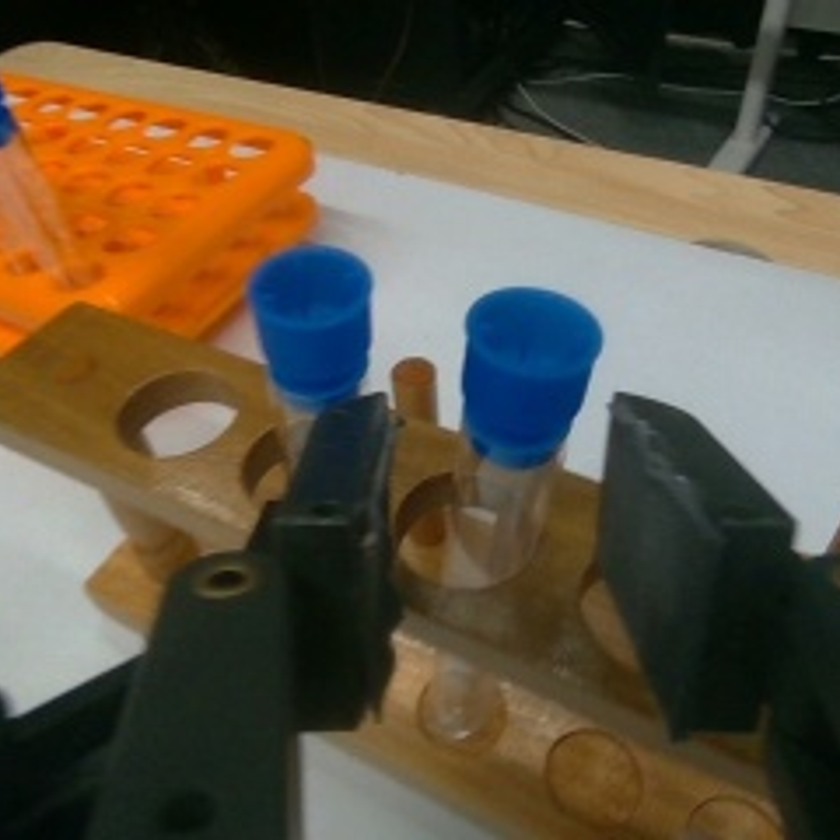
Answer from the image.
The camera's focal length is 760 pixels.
Q1. Which way does the orange plastic rack at (183, 201) have to go in the picture to reach the blue cap at (533, 334)? Up or down?
A) up
B) down
A1. B) down

Q2. Relative to the photo, should the test tube at (19, 201) be pushed down or up so it arrives at the blue cap at (533, 334)?
A) up
B) down
A2. B) down

Q3. Is the blue cap at (533, 334) wider than 3 centimeters across?
A) Yes
B) No
A3. B) No

Q4. compared to the blue cap at (533, 334), is the orange plastic rack at (183, 201) farther from or closer to the camera?
A) closer
B) farther
A4. B) farther

Q5. Against the test tube at (19, 201), is the blue cap at (533, 334) nearer to or farther from the camera? Select closer or farther.
A) farther
B) closer
A5. B) closer

Q6. Compared with the blue cap at (533, 334), is the test tube at (19, 201) on the right or the left in the picture?
A) left
B) right
A6. A) left

Q7. Going by the photo, to move the blue cap at (533, 334) to where the orange plastic rack at (183, 201) is, would you go right or left?
A) left
B) right
A7. A) left

